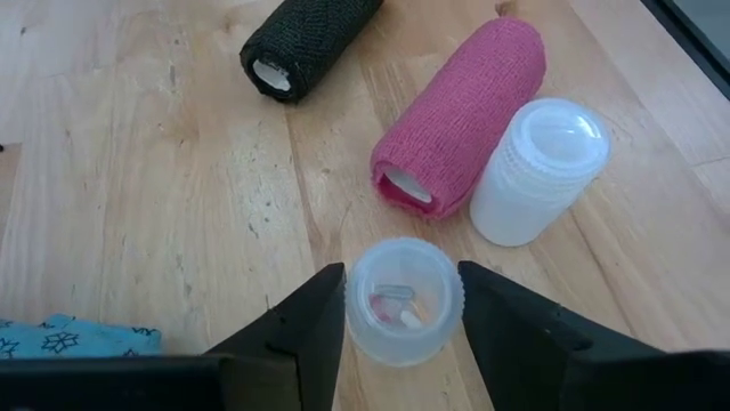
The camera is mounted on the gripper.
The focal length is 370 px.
In the comparison between the pink roll located at <462, 114> and the black roll located at <308, 34>, the closer to the camera is the pink roll.
In real life, the white bottle is about 63 mm long.
The width of the white bottle is 32 mm.
Straight-line distance, the white bottle located at <536, 171> to the pink roll located at <462, 114>: 48 mm.
The z-distance from the camera to the white bottle is 116 mm.
